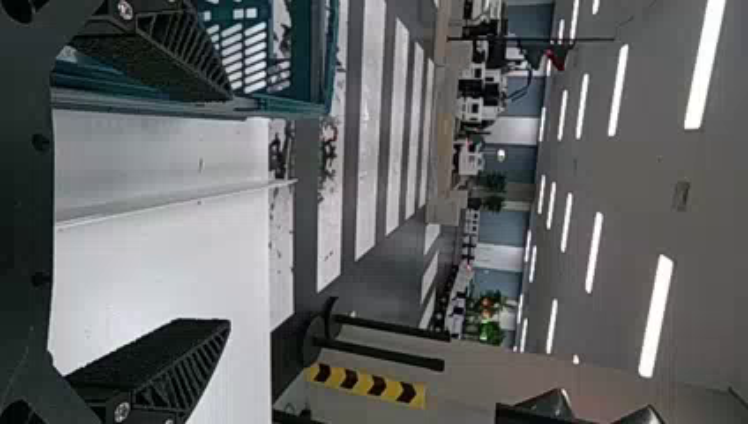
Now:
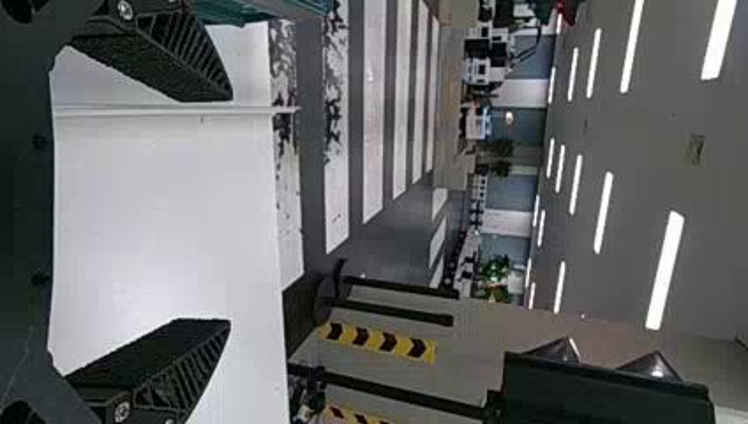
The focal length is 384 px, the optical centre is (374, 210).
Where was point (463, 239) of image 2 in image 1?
[455, 273]
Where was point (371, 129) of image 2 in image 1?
[365, 166]
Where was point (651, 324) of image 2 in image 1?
[644, 371]
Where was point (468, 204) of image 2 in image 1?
[460, 238]
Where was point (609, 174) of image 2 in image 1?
[599, 214]
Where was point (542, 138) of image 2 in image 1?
[533, 175]
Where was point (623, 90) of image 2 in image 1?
[611, 134]
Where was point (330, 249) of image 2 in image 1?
[321, 288]
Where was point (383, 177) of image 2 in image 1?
[376, 213]
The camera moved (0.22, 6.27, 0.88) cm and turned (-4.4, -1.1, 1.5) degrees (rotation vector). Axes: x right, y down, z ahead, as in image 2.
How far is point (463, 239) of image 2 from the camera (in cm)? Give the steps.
In image 1: (455, 273)
Lens distortion: small
Corrected for the turn = (455, 273) rotated by (4.4, 1.1, -1.5) degrees = (463, 241)
Parallax in y = 241 - 239 = 2 px, too small to triangulate
Depth by eye: about 1233.7 cm
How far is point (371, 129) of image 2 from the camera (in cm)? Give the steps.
In image 1: (365, 166)
Lens distortion: small
Corrected for the turn = (365, 166) rotated by (4.4, 1.1, -1.5) degrees = (371, 136)
Parallax in y = 136 - 129 = 7 px, too small to triangulate
Depth by eye: about 325.3 cm
